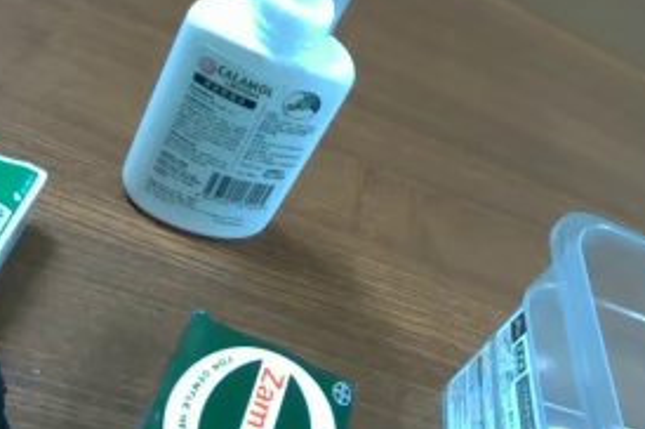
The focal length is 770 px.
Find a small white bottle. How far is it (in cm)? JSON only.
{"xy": [255, 81], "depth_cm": 25.9}
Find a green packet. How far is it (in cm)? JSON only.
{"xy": [245, 427], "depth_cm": 23.1}
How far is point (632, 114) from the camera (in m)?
0.604
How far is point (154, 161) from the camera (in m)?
0.289
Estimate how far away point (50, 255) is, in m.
0.271
